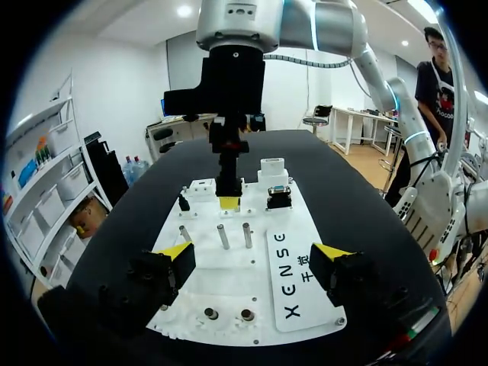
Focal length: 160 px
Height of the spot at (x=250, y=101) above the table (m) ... 0.176
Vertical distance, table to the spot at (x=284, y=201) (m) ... 0.025
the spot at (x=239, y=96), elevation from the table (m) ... 0.183
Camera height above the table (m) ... 0.179
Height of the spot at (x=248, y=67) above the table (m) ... 0.213
